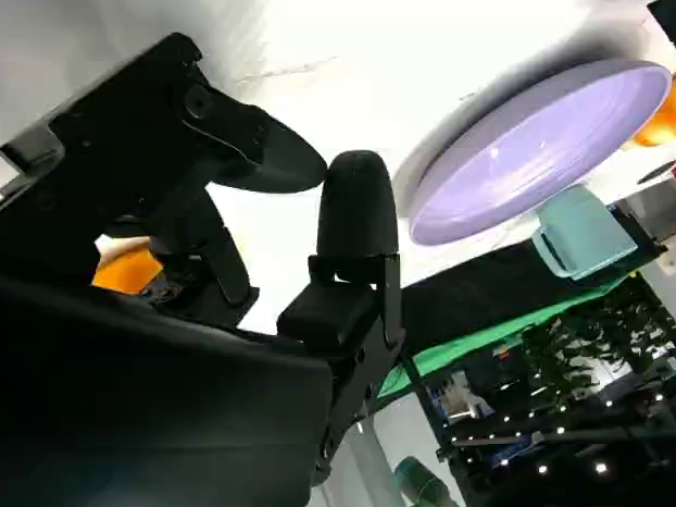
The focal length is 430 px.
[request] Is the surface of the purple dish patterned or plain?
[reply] Plain and glossy.
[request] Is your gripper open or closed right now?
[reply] Closed, fingertips together.
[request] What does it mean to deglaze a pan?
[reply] Loosening browned bits with liquid.
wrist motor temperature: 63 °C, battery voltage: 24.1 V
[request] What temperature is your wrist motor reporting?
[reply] My wrist motor is reporting 63 °C.
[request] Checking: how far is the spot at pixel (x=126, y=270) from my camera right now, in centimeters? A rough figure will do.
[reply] around 23 cm
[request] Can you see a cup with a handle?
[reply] Yes, a pale blue-green one.
